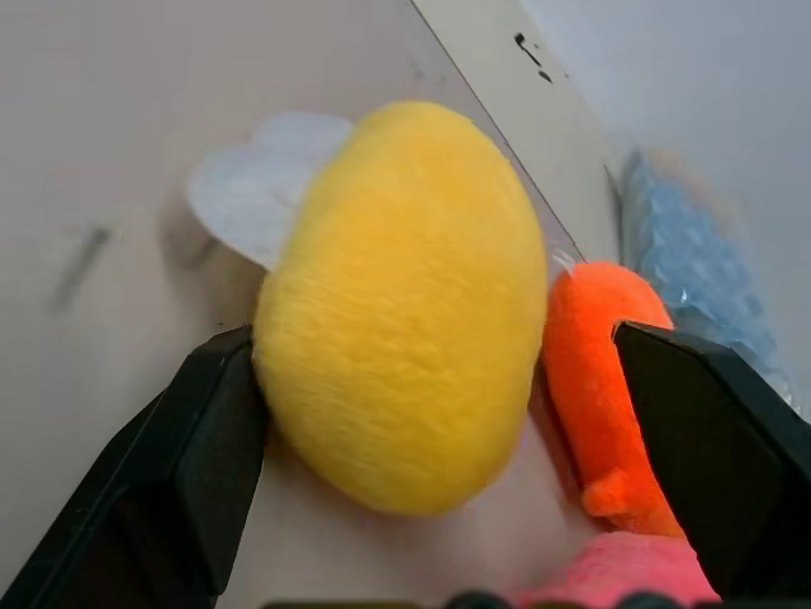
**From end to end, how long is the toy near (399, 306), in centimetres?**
8.4 cm or so.

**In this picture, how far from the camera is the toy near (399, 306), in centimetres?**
The camera is 8.2 cm from the toy near (399, 306).

